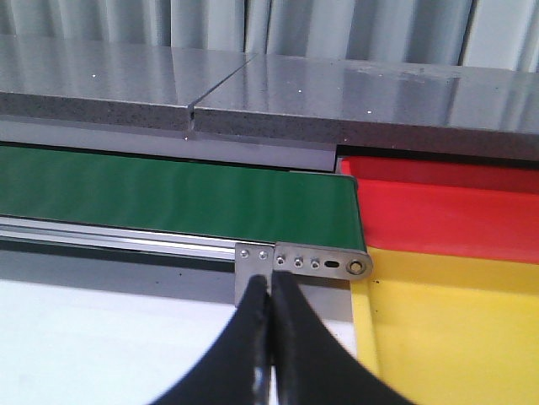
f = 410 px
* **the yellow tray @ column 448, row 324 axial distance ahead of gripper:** 201 mm
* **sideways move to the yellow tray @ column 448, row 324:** right: 152 mm
